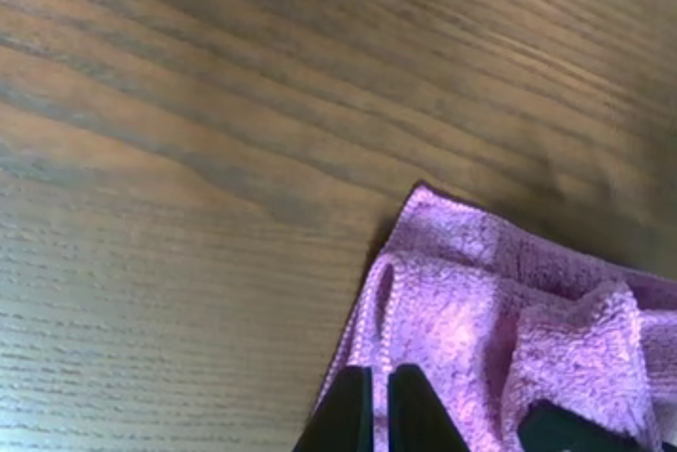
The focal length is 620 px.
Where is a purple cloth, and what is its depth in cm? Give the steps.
Position in the image: (528, 323)
Opposite edges: (352, 318), (670, 437)
Size in the image = √((670 − 352)² + (437 − 318)²) = 340 px
Physical size ≈ 11.7 cm
Depth = focal length × physical size / size in the image = 620 × 11.7 / 340 = 21.3 cm
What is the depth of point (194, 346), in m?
0.213
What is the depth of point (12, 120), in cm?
18.7
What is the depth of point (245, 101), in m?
0.216
